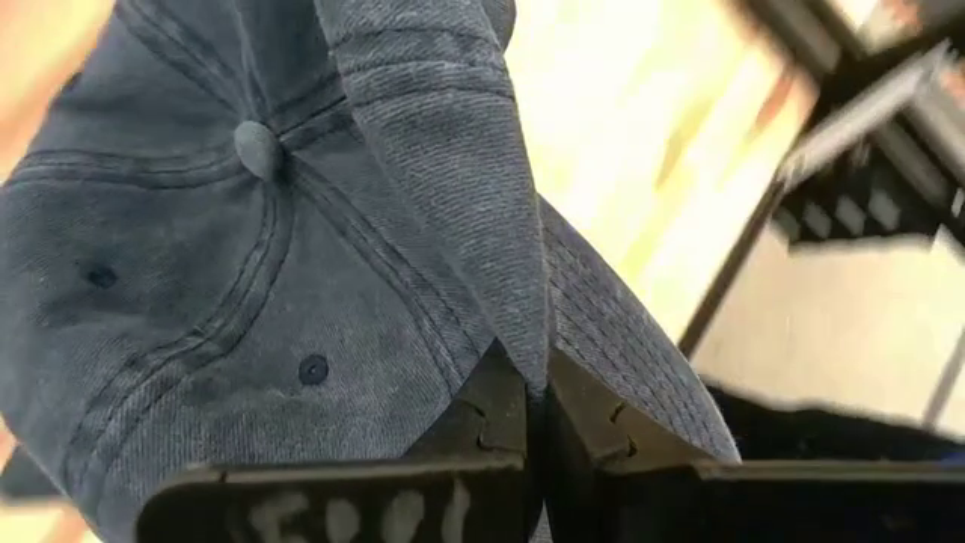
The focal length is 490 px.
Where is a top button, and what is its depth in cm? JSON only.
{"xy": [260, 148], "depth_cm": 13.9}
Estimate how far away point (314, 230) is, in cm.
13.7
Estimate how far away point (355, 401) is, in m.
0.123
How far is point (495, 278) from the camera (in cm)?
9.2
